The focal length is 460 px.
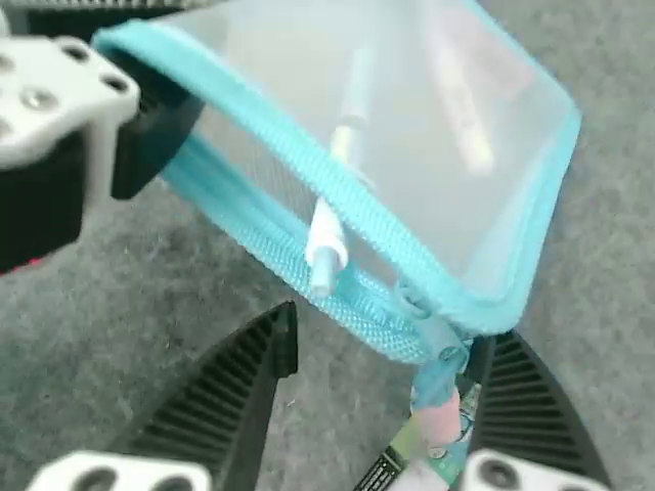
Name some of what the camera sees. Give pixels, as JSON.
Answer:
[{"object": "teal zipper", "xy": [338, 179]}, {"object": "white pen", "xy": [332, 220]}]

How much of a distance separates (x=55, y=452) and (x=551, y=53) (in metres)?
0.33

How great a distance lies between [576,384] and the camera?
23.6 centimetres

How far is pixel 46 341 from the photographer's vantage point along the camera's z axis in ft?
0.69

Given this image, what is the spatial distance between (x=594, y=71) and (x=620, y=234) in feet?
0.33

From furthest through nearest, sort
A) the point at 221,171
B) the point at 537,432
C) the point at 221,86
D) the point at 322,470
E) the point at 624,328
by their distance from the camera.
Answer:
the point at 624,328, the point at 322,470, the point at 221,171, the point at 221,86, the point at 537,432

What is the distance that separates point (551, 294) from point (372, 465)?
12.7 cm

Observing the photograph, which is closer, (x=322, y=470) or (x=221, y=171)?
(x=221, y=171)

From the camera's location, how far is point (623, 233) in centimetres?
25.9

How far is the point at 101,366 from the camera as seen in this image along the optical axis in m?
0.21

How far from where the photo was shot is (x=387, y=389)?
22.3 centimetres

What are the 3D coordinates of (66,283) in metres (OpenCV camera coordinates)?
(-0.127, 0.018, 0.217)

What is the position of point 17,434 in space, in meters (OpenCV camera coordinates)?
(-0.140, 0.082, 0.201)

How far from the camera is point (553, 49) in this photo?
10.96 inches

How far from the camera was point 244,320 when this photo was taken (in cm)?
22.2

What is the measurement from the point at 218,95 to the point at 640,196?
252 millimetres

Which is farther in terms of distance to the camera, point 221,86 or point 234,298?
point 234,298

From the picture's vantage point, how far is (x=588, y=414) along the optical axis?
23.4 cm
